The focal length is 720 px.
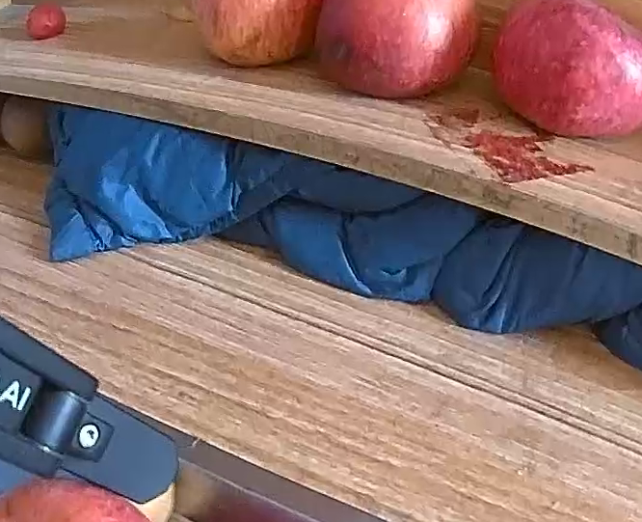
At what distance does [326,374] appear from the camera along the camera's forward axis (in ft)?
0.843

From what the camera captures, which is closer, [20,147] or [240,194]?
[240,194]

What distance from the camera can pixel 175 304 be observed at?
291 mm

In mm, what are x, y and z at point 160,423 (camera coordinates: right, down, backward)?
(-55, 53, -235)

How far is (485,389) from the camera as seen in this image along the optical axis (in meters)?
0.253

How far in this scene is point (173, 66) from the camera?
33.7 centimetres

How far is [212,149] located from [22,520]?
0.641ft

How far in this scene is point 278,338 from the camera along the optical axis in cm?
27.5

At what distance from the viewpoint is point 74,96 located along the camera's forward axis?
0.332 metres

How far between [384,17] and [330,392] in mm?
146

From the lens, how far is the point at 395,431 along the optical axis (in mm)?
235

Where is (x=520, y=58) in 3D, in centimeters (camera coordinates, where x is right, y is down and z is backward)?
(7.3, -8.1, -26.0)

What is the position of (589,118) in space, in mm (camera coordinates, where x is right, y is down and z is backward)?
(99, -58, -255)

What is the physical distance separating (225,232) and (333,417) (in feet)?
0.403

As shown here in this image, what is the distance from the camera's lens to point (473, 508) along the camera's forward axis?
0.208 m

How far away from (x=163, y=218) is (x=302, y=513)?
174 mm

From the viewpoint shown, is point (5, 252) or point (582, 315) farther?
point (5, 252)

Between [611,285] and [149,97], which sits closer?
[611,285]

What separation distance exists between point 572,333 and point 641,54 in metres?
0.117

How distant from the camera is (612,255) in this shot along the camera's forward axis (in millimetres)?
246

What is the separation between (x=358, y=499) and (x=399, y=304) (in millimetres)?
102

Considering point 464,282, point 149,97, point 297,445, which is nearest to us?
point 297,445

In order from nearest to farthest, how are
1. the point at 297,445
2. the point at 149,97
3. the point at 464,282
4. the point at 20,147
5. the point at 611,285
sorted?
the point at 297,445 → the point at 611,285 → the point at 464,282 → the point at 149,97 → the point at 20,147
